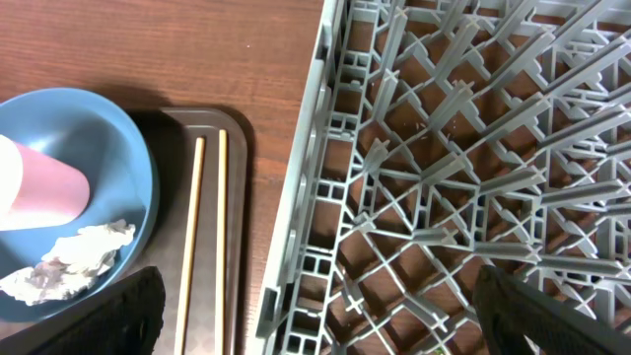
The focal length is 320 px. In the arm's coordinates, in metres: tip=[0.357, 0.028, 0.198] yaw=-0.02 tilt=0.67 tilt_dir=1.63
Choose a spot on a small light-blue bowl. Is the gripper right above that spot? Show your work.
Small light-blue bowl: pixel (66, 122)
Going straight down, the gripper lands at: (326, 267)
Offset right in the picture ≈ -0.259 m
Offset up in the picture ≈ 0.135 m
Picture right, in the arm's axes = (cos(yaw), sin(yaw)) = (cos(-0.02), sin(-0.02)) = (1.000, -0.020)
Picture up, in the arm's axes = (-sin(yaw), cos(yaw)) = (0.020, 1.000)
Move = offset right × picture right + offset up × picture up = -0.259 × (1.000, -0.020) + 0.135 × (0.020, 1.000) = (-0.256, 0.140) m
New position = tip + move = (0.357, 0.028) + (-0.256, 0.140) = (0.101, 0.168) m
Distance to move = √((-0.256)² + 0.140²) = 0.292 m
Lined up (within 0.02 m)? 0.292 ≥ 0.02, so no
